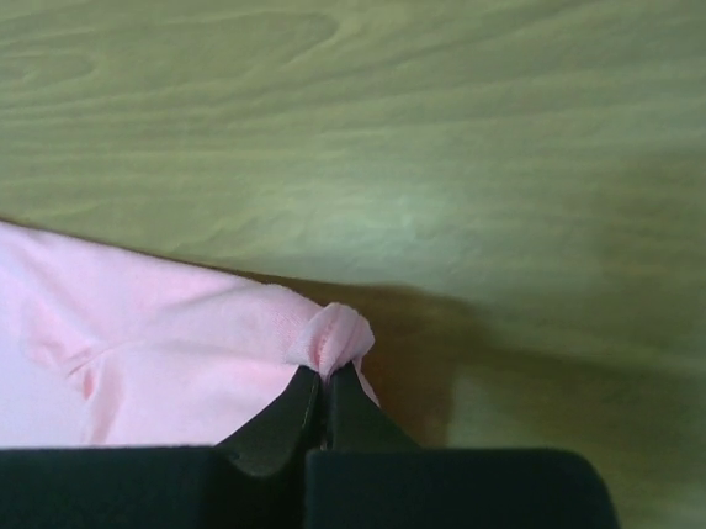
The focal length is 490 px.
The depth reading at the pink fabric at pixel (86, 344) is 27.5 cm.
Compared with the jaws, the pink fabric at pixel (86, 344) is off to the left.
